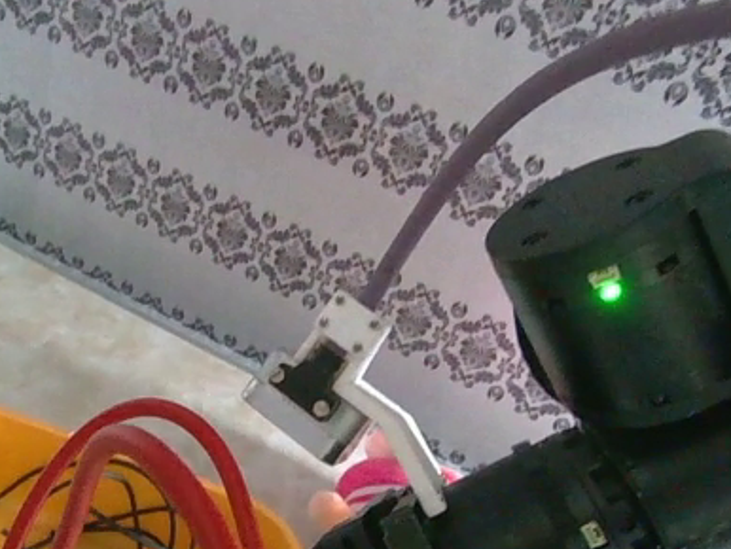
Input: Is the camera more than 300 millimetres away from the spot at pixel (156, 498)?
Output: yes
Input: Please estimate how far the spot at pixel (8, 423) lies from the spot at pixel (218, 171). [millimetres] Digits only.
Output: 310
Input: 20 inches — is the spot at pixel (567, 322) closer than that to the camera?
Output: yes
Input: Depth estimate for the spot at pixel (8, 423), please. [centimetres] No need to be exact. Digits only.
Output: 40
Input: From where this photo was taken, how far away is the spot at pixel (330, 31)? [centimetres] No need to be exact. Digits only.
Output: 58
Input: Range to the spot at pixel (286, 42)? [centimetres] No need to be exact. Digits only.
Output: 59
